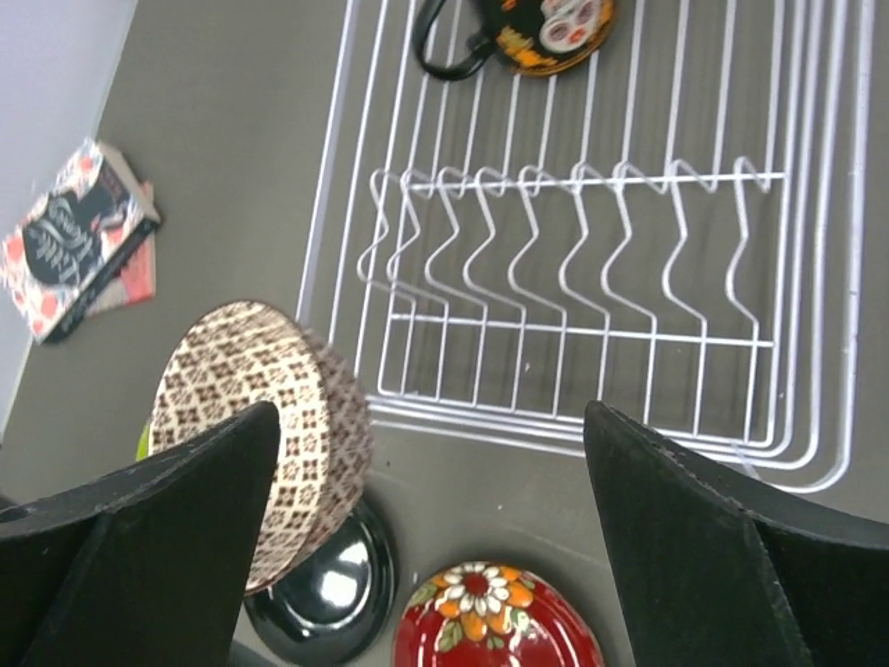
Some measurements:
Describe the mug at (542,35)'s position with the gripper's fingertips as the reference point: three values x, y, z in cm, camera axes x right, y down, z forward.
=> (7.2, -23.0, 22.6)
